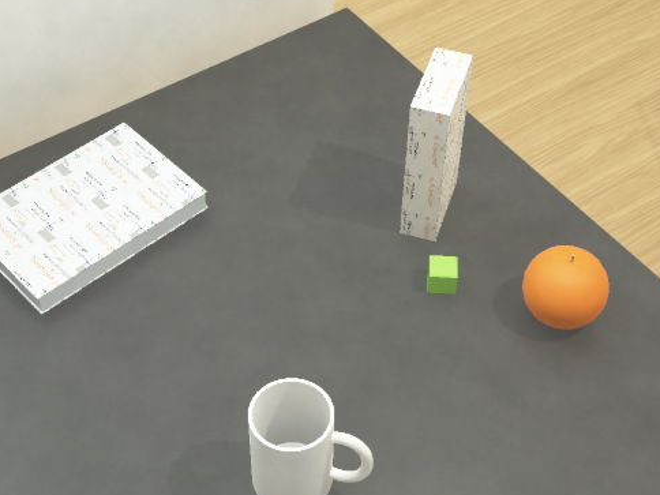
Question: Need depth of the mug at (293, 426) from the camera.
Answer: about 43.0 in

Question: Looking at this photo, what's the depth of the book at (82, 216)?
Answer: about 49.8 in

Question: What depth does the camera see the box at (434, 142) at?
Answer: about 46.3 in

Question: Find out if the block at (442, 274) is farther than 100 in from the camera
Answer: no

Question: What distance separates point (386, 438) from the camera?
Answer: about 44.1 in

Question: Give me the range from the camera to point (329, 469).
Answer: about 41.5 in

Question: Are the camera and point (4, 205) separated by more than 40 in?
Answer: yes

